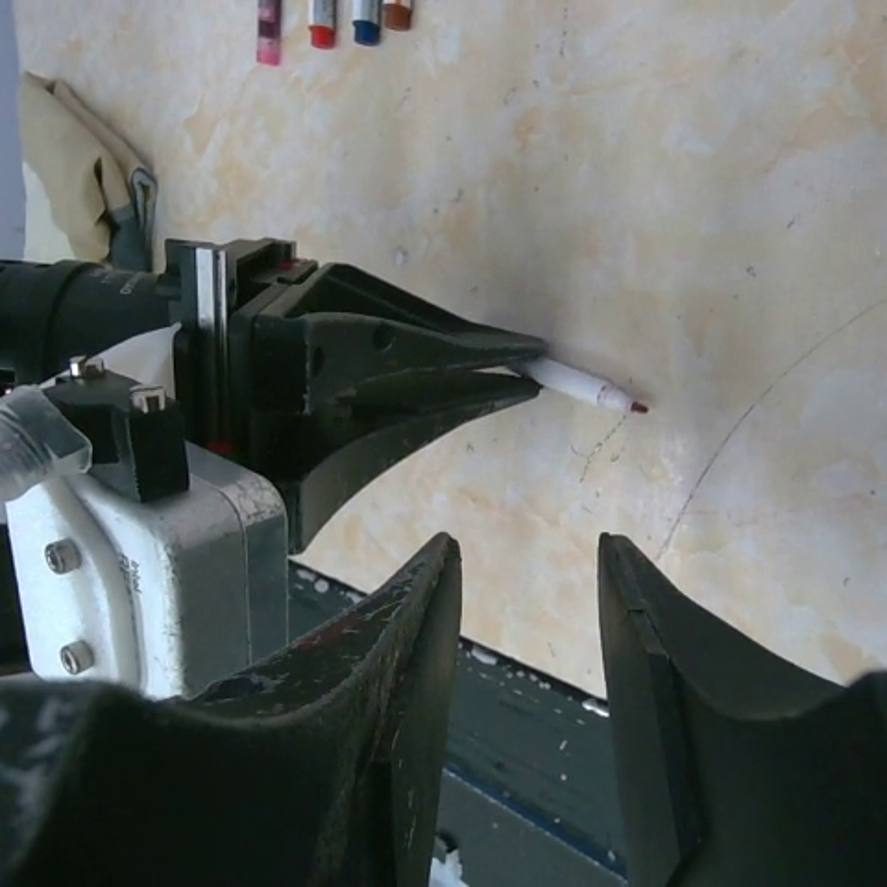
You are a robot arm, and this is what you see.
- From the camera's viewpoint, would 'go right of the red-ended pen at 268,45' be a good hint for finding the white pen at 557,377?
(1) yes
(2) no
- (1) yes
- Which side, left or right, should the arm veer to deliberately nudge the red-ended pen at 268,45?
(1) right
(2) left
- (2) left
- If the white pen at 557,377 were nudged slightly to the left from the camera's view, would the white pen at 557,377 and the red cap at 322,36 end up further apart or closer together?
(1) closer together
(2) further apart
- (1) closer together
- After a horizontal flip of this photo, the red cap at 322,36 would be on which side of the gripper: right or left?
(1) right
(2) left
- (1) right
